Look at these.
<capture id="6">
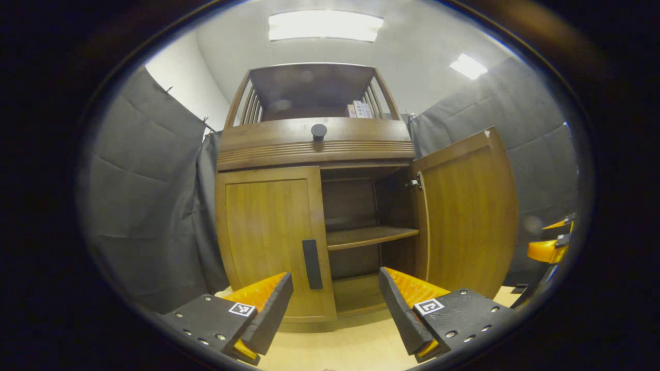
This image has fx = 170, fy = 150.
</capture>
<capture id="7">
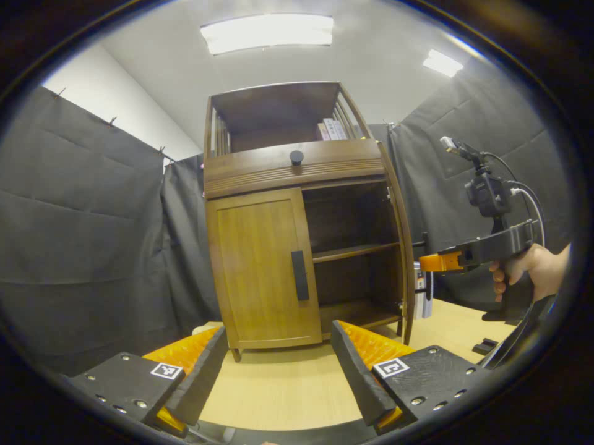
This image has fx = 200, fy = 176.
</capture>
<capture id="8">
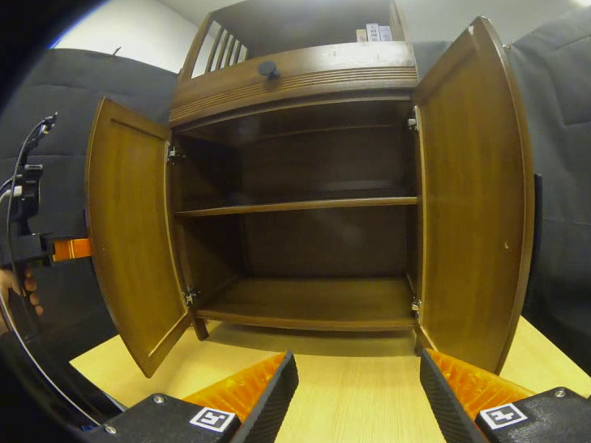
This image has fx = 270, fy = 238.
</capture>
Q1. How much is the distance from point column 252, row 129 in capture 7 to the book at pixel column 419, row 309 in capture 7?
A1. The straight-line distance between point column 252, row 129 in capture 7 and the book at pixel column 419, row 309 in capture 7 is 1.351 m.

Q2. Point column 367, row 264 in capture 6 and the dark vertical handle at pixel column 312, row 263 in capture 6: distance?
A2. The estimated distance from the dark vertical handle at pixel column 312, row 263 in capture 6 to point column 367, row 264 in capture 6 is 0.548 m.

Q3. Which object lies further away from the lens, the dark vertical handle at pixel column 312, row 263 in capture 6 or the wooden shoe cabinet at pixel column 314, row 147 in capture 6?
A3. Seen from the camera, of the dark vertical handle at pixel column 312, row 263 in capture 6 and the wooden shoe cabinet at pixel column 314, row 147 in capture 6 the further one is the wooden shoe cabinet.

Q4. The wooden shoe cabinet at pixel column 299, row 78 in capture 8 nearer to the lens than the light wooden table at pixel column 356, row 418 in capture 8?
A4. No.

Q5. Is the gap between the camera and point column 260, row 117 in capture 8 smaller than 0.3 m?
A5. No.

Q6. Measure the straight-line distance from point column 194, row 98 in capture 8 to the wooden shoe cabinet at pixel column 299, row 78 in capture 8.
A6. The direct distance between point column 194, row 98 in capture 8 and the wooden shoe cabinet at pixel column 299, row 78 in capture 8 works out to 0.266 m.

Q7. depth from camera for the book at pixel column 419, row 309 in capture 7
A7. The book at pixel column 419, row 309 in capture 7 lies at roughly 0.567 m from the camera.

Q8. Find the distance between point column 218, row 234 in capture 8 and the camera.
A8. Looking through the camera, point column 218, row 234 in capture 8 is about 0.681 m away.

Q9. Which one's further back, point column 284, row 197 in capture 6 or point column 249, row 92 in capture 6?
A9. When point column 284, row 197 in capture 6 and point column 249, row 92 in capture 6 are compared by camera distance, the farther is point column 249, row 92 in capture 6.

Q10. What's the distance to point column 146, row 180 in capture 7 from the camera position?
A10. Point column 146, row 180 in capture 7 is at a depth of 1.220 m.

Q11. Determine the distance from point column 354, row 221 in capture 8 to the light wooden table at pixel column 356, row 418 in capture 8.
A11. The direct distance between point column 354, row 221 in capture 8 and the light wooden table at pixel column 356, row 418 in capture 8 works out to 0.538 m.

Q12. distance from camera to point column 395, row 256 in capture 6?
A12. The range from the camera to point column 395, row 256 in capture 6 is 0.617 m.

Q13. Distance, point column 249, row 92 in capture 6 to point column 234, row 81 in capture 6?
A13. Measured in 3D, the distance from point column 249, row 92 in capture 6 to point column 234, row 81 in capture 6 is 2.377 m.

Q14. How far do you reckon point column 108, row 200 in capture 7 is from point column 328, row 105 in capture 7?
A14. distance from point column 108, row 200 in capture 7 to point column 328, row 105 in capture 7 is roughly 1.467 m

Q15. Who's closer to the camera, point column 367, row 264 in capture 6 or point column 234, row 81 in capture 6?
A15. Point column 367, row 264 in capture 6 and point column 234, row 81 in capture 6 differ in depth, and the closer of them is point column 367, row 264 in capture 6.

